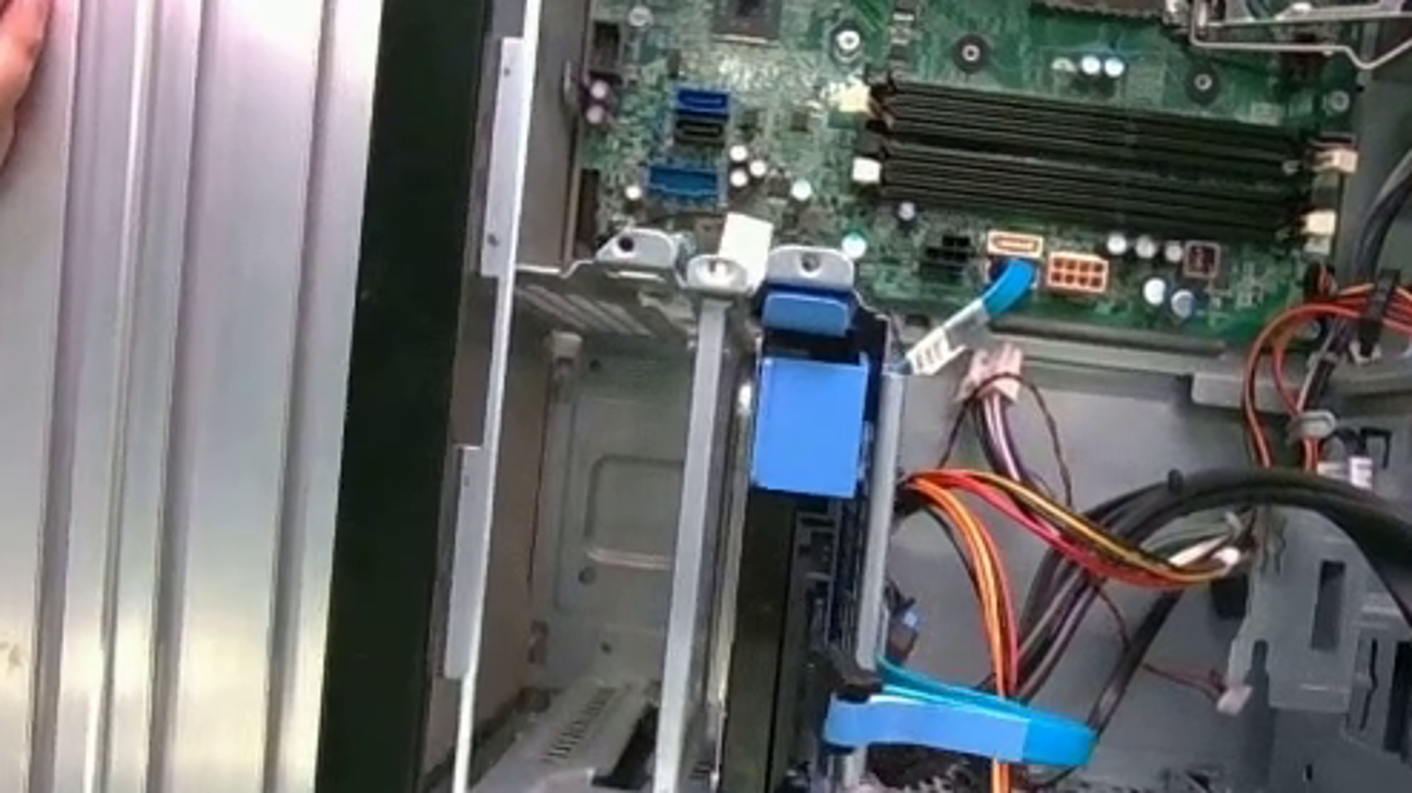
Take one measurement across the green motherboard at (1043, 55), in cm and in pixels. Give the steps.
True span ~ 24.1 cm
Edges: (595, 26), (1352, 75)
Span in pixels = sqrt((1352 - 595)**2 + (75 - 26)**2) = 759 px
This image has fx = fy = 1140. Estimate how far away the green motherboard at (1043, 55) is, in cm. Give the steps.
Distance = focal length * true span / span in pixels = 1140 * 24.1 / 759 = 36.2 cm
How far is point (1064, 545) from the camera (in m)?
0.317
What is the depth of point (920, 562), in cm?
38.0
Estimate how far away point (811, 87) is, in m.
0.359
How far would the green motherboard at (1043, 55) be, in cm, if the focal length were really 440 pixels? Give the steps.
Distance = focal length * true span / span in pixels = 440 * 24.1 / 759 = 14.0 cm
